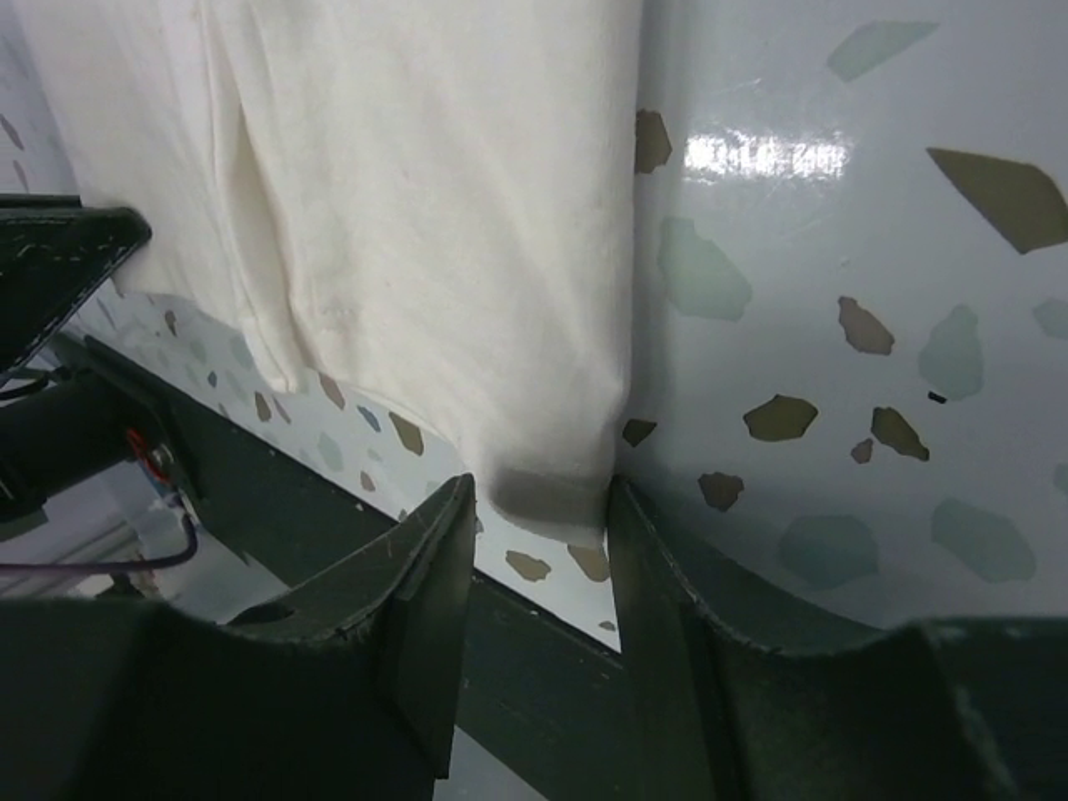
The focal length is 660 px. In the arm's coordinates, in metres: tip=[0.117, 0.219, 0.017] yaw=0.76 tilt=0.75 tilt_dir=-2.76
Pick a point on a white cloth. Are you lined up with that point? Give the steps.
White cloth: pixel (379, 184)
Going straight down, the gripper lands at: (541, 489)
Error right in the image ~ -0.046 m
Error up in the image ~ 0.059 m
Image right, in the arm's axes = (cos(yaw), sin(yaw)) = (cos(0.76), sin(0.76)) = (0.725, 0.689)
Image up, in the arm's axes = (-sin(yaw), cos(yaw)) = (-0.689, 0.725)
Move = error right * image right + error up * image up = -0.046 * (0.725, 0.689) + 0.059 * (-0.689, 0.725) = (-0.074, 0.011) m
New position = tip + move = (0.117, 0.219) + (-0.074, 0.011) = (0.043, 0.230) m
Distance to move = sqrt((-0.074)**2 + 0.011**2) = 0.075 m
Lined up (within 0.02 m)? 0.075 >= 0.02, so no
